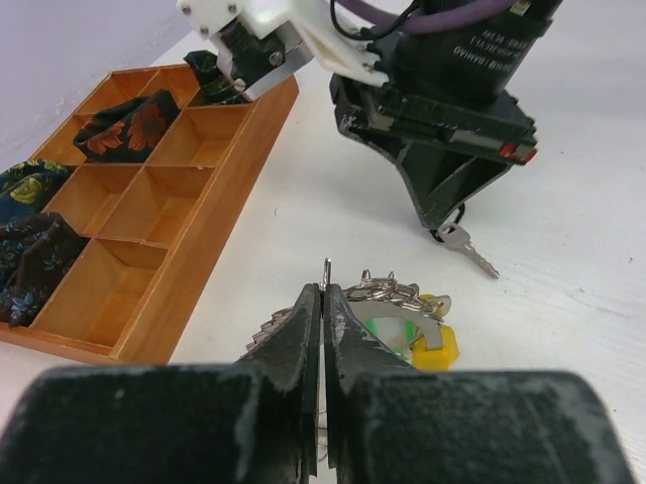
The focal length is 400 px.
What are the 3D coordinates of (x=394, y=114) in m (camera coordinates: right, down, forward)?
(0.028, -0.055, 0.170)

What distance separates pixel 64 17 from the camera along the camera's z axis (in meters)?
0.520

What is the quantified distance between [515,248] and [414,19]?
0.576 ft

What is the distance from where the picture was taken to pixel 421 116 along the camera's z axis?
6.86 inches

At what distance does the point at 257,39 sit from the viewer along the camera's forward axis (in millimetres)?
162

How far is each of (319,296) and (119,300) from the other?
0.894ft

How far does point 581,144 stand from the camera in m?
0.314

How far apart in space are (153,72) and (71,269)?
29.6 cm

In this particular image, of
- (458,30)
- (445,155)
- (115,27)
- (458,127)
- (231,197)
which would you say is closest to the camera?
(458,30)

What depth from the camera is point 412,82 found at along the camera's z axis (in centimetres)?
17.3

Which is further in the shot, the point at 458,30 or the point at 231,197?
the point at 231,197

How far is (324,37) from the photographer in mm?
160

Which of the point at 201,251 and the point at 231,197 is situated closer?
the point at 201,251

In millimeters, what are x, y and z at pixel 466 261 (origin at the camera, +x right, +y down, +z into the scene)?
(97, 14, 278)

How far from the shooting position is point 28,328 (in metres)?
0.279

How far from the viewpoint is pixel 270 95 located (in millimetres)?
398

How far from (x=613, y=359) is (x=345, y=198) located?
8.59 inches

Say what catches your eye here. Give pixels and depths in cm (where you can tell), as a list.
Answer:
- yellow tag [436, 348]
- green tag [389, 333]: 16.7 cm
- wooden tray [217, 242]: 33.6 cm
- black-headed key [473, 252]: 27.6 cm
- keyring [389, 290]
